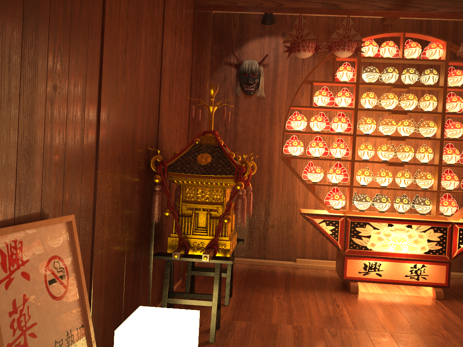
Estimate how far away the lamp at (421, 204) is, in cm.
343.7
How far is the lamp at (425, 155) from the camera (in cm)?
342.5
